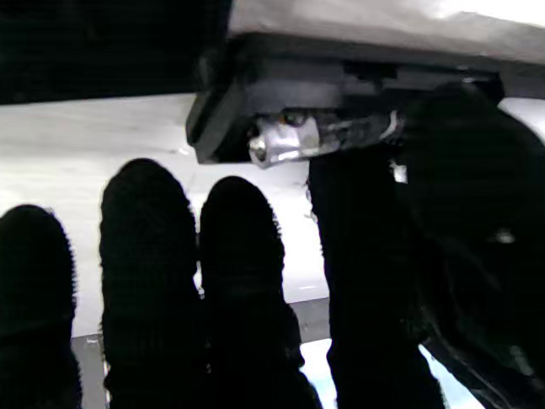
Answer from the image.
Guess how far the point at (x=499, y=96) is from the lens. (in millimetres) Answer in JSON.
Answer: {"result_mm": 94}
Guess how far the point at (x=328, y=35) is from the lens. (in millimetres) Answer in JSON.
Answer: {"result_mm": 80}
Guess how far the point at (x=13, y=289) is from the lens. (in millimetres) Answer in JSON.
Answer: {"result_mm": 91}
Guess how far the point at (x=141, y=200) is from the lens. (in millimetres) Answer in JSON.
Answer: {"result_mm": 91}
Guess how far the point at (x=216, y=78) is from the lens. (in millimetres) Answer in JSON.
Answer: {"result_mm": 79}
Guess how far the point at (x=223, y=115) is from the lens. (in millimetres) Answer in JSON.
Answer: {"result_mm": 83}
